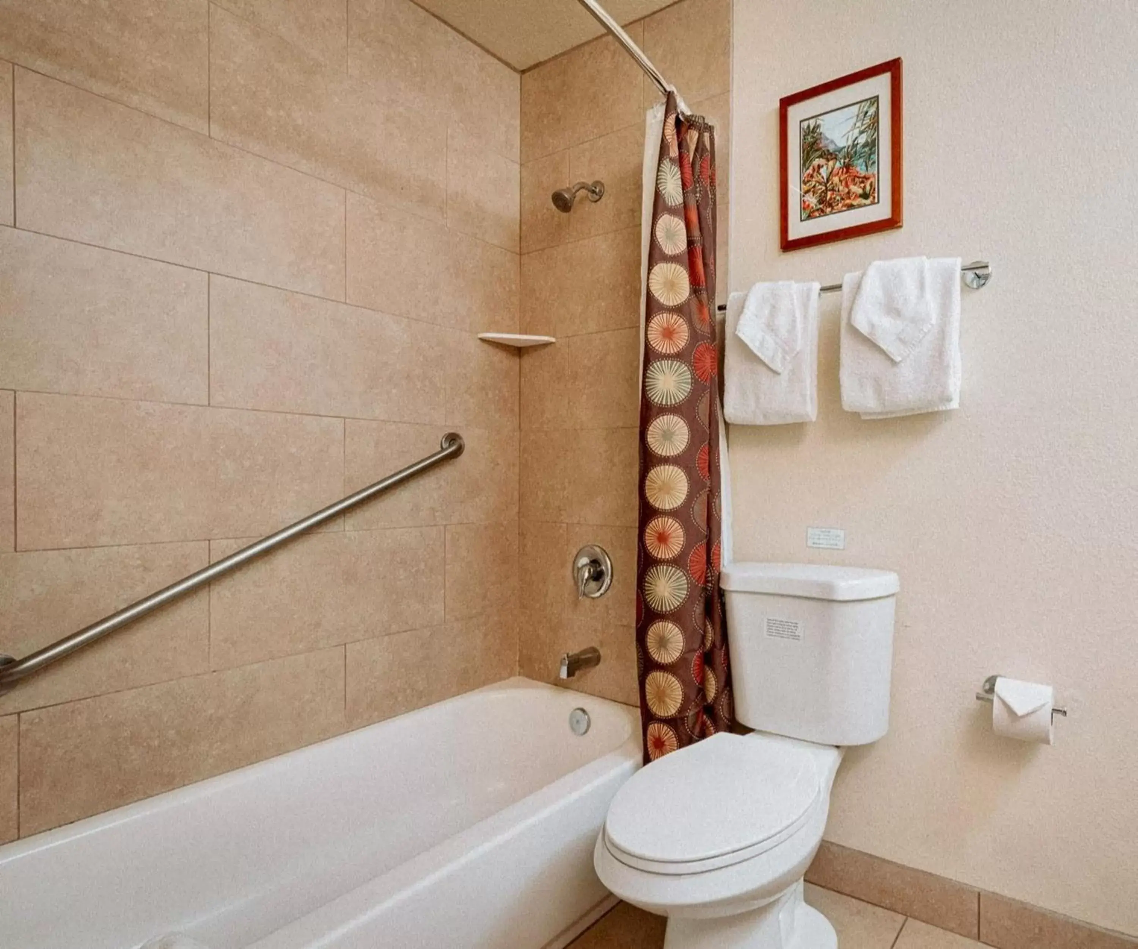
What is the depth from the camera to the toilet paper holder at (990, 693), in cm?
148.9
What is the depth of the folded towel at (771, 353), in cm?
170.7
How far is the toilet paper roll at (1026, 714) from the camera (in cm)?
139.2
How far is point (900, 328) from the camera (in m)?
1.507
